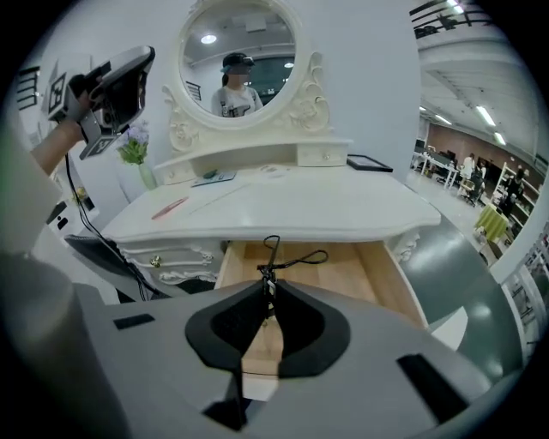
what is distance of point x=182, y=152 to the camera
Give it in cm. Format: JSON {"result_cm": 46.3}
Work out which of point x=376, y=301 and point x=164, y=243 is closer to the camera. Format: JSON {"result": "point x=376, y=301"}
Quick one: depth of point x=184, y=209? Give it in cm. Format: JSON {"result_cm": 25.8}
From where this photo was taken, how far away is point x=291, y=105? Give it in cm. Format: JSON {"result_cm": 37.1}
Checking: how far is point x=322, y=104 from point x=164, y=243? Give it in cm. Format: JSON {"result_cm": 63.9}
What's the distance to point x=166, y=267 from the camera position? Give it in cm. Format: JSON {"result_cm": 29.1}
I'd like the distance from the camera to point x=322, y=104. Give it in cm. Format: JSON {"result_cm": 36.0}
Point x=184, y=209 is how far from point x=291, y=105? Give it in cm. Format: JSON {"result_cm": 47.5}
